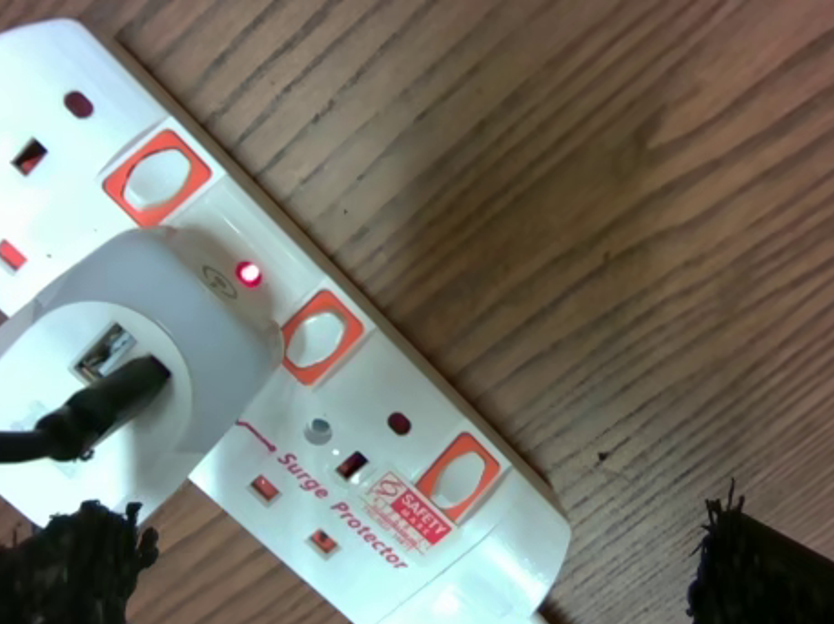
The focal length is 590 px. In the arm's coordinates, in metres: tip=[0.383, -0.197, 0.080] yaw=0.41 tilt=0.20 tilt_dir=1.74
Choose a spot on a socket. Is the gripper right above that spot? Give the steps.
Socket: pixel (412, 462)
Going straight down, the gripper lands at: (412, 398)
Gap right in the image ≈ 0.000 m
Gap up in the image ≈ -0.017 m
Image right, in the arm's axes = (cos(yaw), sin(yaw)) = (cos(0.41), sin(0.41)) = (0.917, 0.399)
Image up, in the arm's axes = (-sin(yaw), cos(yaw)) = (-0.399, 0.917)
Move = gap right · image right + gap up · image up = 0.000 · (0.917, 0.399) + (-0.017) · (-0.399, 0.917) = (0.007, -0.016) m
Target = tip + move = (0.383, -0.197) + (0.007, -0.016) = (0.390, -0.213) m
Length of the move = √(0.007² + (-0.016)²) = 0.017 m
Lined up (within 0.02 m)? 0.017 < 0.02, so yes
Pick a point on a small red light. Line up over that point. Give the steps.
Small red light: pixel (248, 275)
Going straight down, the gripper lands at: (412, 398)
Gap right in the image ≈ -0.041 m
Gap up in the image ≈ 0.033 m
Image right, in the arm's axes = (cos(yaw), sin(yaw)) = (cos(0.41), sin(0.41)) = (0.917, 0.399)
Image up, in the arm's axes = (-sin(yaw), cos(yaw)) = (-0.399, 0.917)
Move = gap right · image right + gap up · image up = -0.041 · (0.917, 0.399) + 0.033 · (-0.399, 0.917) = (-0.051, 0.014) m
Target = tip + move = (0.383, -0.197) + (-0.051, 0.014) = (0.332, -0.183) m
Length of the move = √((-0.051)² + 0.014²) = 0.053 m
Already lined up (within 0.02 m)? 0.053 ≥ 0.02, so no
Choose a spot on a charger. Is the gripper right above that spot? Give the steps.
Charger: pixel (101, 393)
Going straight down, the gripper lands at: (412, 398)
Gap right in the image ≈ -0.054 m
Gap up in the image ≈ 0.021 m
Image right, in the arm's axes = (cos(yaw), sin(yaw)) = (cos(0.41), sin(0.41)) = (0.917, 0.399)
Image up, in the arm's axes = (-sin(yaw), cos(yaw)) = (-0.399, 0.917)
Move = gap right · image right + gap up · image up = -0.054 · (0.917, 0.399) + 0.021 · (-0.399, 0.917) = (-0.058, -0.002) m
Target = tip + move = (0.383, -0.197) + (-0.058, -0.002) = (0.325, -0.199) m
Length of the move = √((-0.058)² + (-0.002)²) = 0.058 m
Lined up (within 0.02 m)? 0.058 ≥ 0.02, so no
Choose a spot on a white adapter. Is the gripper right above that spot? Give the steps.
White adapter: pixel (62, 355)
Going straight down, the gripper lands at: (412, 398)
Gap right in the image ≈ -0.070 m
Gap up in the image ≈ 0.023 m
Image right, in the arm's axes = (cos(yaw), sin(yaw)) = (cos(0.41), sin(0.41)) = (0.917, 0.399)
Image up, in the arm's axes = (-sin(yaw), cos(yaw)) = (-0.399, 0.917)
Move = gap right · image right + gap up · image up = -0.070 · (0.917, 0.399) + 0.023 · (-0.399, 0.917) = (-0.073, -0.007) m
Target = tip + move = (0.383, -0.197) + (-0.073, -0.007) = (0.310, -0.204) m
Length of the move = √((-0.073)² + (-0.007)²) = 0.073 m
Lined up (within 0.02 m)? 0.073 ≥ 0.02, so no
